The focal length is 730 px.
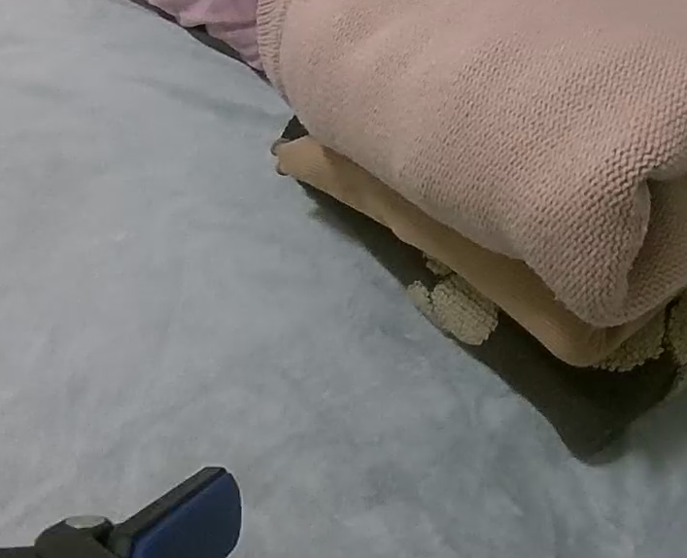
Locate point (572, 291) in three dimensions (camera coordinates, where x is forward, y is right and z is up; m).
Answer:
(0.231, 0.076, -0.004)

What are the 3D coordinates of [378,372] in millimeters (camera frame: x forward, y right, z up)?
(384, 18, -50)

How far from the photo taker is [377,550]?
0.322 metres

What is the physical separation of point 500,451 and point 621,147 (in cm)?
19.6

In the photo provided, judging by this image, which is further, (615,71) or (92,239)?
(92,239)

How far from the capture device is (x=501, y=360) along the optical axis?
0.370m

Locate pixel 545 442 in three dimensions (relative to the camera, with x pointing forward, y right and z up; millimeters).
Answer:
(352, 102, -84)

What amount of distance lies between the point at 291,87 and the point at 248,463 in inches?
7.31

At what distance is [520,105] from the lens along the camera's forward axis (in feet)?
0.759

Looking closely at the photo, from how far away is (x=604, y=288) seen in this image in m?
0.227

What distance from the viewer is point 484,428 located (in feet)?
1.180

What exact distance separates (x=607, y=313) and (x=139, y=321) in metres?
0.271

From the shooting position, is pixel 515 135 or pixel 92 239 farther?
pixel 92 239

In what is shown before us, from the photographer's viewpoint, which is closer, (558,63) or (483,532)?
(558,63)

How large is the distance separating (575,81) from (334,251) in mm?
231

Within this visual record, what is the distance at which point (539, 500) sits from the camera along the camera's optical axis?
33.3 cm

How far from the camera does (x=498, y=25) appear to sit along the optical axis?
26.0 cm

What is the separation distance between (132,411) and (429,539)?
16.8cm

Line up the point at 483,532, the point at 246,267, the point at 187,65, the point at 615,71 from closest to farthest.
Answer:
the point at 615,71, the point at 483,532, the point at 246,267, the point at 187,65

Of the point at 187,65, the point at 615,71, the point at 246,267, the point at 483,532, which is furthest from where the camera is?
the point at 187,65

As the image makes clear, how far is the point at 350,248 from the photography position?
436mm

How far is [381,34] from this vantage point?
0.974 ft

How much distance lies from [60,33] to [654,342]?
0.563 meters
